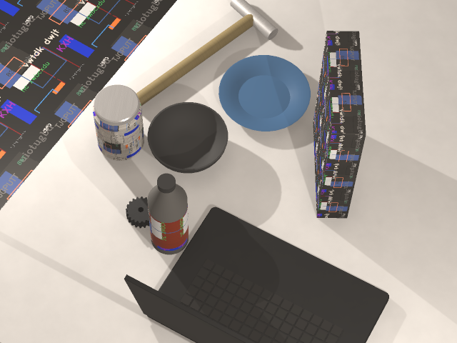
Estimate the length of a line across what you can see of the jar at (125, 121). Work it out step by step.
Real span: about 8.3 cm
Endpoints: (95, 125), (142, 119)
Span in the image = sqrt((142 - 95)^2 + (125 - 119)^2) = 47 px
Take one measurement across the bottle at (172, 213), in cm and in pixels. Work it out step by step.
Real span: about 6.4 cm
Endpoints: (148, 215), (187, 212)
Span in the image = sqrt((187 - 148)^2 + (215 - 212)^2) = 39 px
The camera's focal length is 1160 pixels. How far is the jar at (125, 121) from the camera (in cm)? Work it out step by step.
Distance from the camera = focal length * real span / span in the image = 1160 * 8.3 / 47 = 204.9 cm
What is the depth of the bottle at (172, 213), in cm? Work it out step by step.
Distance from the camera = focal length * real span / span in the image = 1160 * 6.4 / 39 = 190.4 cm
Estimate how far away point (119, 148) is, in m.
2.070
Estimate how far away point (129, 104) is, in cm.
201.9
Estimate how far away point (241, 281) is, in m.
1.984
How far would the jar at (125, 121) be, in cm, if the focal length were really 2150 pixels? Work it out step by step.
Distance from the camera = focal length * real span / span in the image = 2150 * 8.3 / 47 = 379.7 cm
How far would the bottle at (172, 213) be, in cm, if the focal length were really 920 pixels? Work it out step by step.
Distance from the camera = focal length * real span / span in the image = 920 * 6.4 / 39 = 151.0 cm
